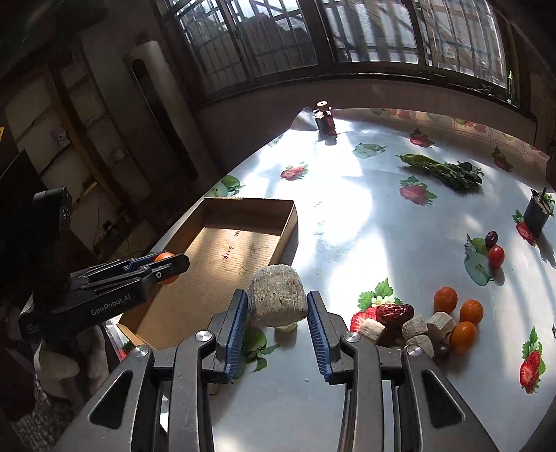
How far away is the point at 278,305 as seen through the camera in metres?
0.11

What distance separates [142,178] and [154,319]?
184.4cm

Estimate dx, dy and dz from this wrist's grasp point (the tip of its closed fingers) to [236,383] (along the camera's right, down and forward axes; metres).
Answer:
(-0.045, 0.127, 0.072)

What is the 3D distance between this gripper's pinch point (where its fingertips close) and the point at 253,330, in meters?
0.14

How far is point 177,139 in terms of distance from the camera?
158.3 centimetres

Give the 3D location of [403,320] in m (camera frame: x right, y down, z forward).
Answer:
(0.133, 0.083, 0.179)

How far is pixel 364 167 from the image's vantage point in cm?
40.6

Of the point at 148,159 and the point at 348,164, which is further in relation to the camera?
the point at 148,159

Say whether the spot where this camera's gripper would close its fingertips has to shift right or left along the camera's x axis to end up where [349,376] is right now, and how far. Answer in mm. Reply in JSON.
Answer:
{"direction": "right", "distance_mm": 26}

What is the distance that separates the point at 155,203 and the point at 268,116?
112.8 cm

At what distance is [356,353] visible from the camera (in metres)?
0.07

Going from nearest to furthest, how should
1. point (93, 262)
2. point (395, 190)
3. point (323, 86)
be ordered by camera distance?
point (395, 190) → point (323, 86) → point (93, 262)

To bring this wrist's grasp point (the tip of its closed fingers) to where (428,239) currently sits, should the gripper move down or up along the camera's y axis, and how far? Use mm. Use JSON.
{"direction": "up", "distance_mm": 37}

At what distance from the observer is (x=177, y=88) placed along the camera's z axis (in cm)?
138.7

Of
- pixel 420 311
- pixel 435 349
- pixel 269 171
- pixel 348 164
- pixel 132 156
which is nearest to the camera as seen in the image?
pixel 435 349

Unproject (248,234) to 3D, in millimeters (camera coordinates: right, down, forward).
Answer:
(-44, -9, 358)

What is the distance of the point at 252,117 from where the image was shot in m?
1.49

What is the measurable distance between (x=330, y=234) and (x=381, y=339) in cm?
17.0

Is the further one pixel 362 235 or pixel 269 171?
pixel 269 171

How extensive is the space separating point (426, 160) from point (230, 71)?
189.4cm

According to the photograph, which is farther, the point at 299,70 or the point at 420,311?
the point at 299,70

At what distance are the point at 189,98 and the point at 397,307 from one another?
2.21m

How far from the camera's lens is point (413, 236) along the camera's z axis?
0.26 m

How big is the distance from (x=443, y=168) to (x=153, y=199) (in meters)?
1.80

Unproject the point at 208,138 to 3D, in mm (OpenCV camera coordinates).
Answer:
(-683, -1042, 1950)

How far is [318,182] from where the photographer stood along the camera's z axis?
40.9cm

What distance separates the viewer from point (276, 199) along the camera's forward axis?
0.35 metres
